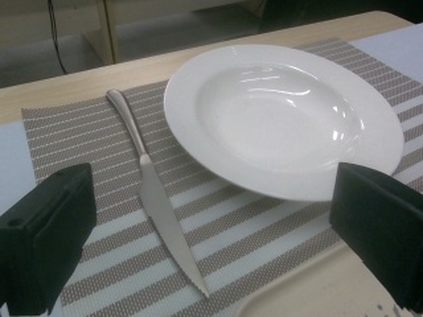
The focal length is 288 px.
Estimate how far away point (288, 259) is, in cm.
20.2
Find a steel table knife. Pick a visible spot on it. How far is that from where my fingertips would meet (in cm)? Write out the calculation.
Where the fingertips would meet: pixel (209, 177), depth ≈ 11.4 cm
Steel table knife: pixel (157, 201), depth ≈ 22.6 cm
Forward = object depth − fingertip depth = 22.6 − 11.4 = 11.2 cm
Right of the fingertips ≈ -3.1 cm
Down from the fingertips ≈ 2.6 cm
Total distance = √(forward² + right² + down²) = √(11.2² + (-3.1)² + 2.6²) = 11.9 cm
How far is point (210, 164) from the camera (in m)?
0.213
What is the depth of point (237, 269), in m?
0.195
